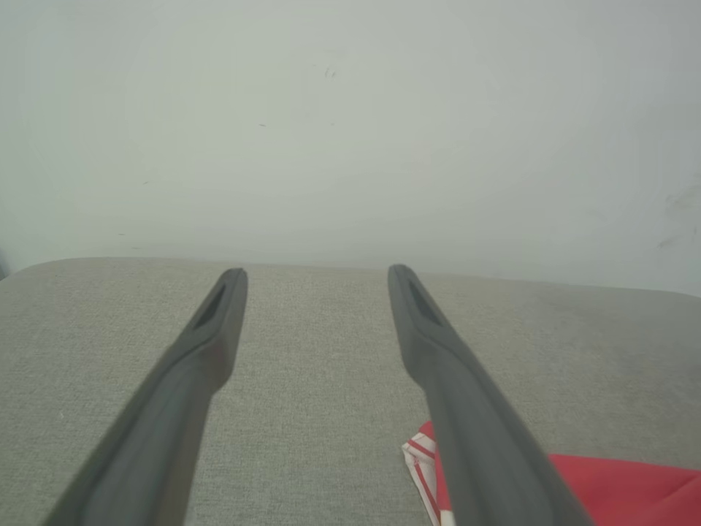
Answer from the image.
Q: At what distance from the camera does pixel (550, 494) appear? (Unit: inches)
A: Pixel (550, 494) has a depth from the camera of 2 in.
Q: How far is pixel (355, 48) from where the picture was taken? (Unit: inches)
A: Relative to the camera, pixel (355, 48) sits at a depth of 22 in.
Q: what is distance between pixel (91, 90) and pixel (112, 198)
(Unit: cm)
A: In the real scene, pixel (91, 90) and pixel (112, 198) are separated by 19 cm, point to point.
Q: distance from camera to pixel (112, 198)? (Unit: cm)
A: From the viewpoint of this photo, pixel (112, 198) is 65 cm away.
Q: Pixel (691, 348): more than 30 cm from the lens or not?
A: Yes.
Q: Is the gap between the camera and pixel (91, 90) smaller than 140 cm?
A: Yes.
